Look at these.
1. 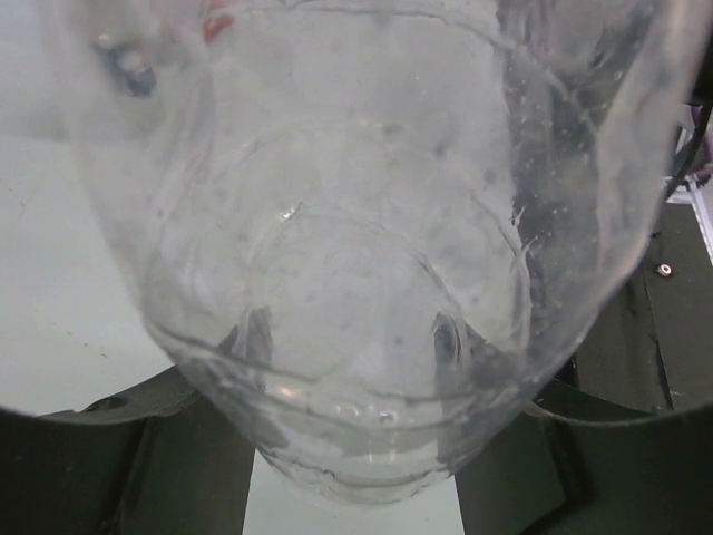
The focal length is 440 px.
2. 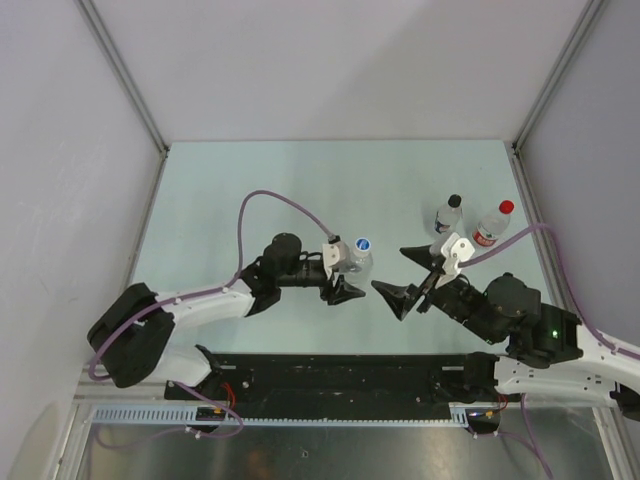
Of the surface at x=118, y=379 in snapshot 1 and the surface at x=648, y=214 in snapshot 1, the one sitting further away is the surface at x=648, y=214 in snapshot 1.
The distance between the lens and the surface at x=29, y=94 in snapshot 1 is 41 centimetres.
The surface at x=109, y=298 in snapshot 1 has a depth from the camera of 31 centimetres.
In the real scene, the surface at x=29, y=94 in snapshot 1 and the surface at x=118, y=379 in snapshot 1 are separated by 31 centimetres, point to point.
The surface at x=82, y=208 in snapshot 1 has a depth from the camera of 34 centimetres.
